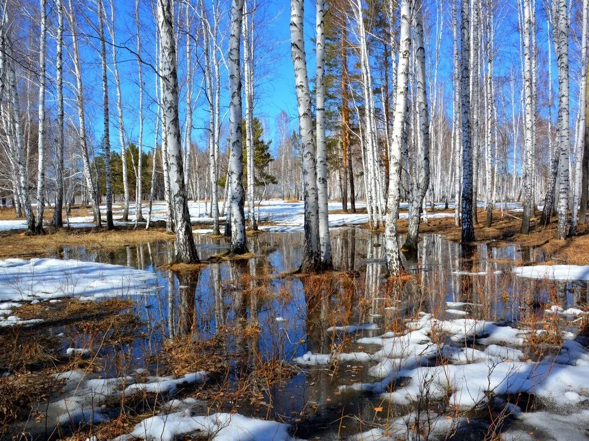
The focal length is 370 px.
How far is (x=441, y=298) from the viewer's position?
19.7ft

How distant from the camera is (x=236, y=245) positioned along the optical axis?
11.7 meters

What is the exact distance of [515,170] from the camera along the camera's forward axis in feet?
117

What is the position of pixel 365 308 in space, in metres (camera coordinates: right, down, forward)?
(1.09, 1.34, 5.66)

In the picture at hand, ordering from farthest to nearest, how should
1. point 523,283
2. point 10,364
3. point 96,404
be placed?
1. point 523,283
2. point 10,364
3. point 96,404

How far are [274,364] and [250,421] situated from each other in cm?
84

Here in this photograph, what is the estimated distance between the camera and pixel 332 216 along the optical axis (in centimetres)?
2862

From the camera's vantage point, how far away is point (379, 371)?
3.54 meters

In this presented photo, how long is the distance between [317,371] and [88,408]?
1968mm

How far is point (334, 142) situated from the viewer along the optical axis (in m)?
29.4

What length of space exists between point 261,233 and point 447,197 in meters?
21.3

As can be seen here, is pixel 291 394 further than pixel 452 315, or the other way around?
pixel 452 315

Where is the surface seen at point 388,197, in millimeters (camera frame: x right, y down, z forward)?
(2054, -509, 8128)

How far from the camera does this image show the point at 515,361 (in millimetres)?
3633

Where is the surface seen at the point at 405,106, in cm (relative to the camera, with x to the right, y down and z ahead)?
(226, -233, 759)

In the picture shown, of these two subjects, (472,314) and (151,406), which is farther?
(472,314)

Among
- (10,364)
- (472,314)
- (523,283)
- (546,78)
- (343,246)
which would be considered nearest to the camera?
(10,364)

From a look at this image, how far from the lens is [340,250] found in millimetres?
13167

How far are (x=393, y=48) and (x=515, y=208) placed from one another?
24002 mm

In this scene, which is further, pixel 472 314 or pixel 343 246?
pixel 343 246

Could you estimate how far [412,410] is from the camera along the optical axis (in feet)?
9.36

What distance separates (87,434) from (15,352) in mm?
2101

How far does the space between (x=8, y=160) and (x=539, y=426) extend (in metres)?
30.9
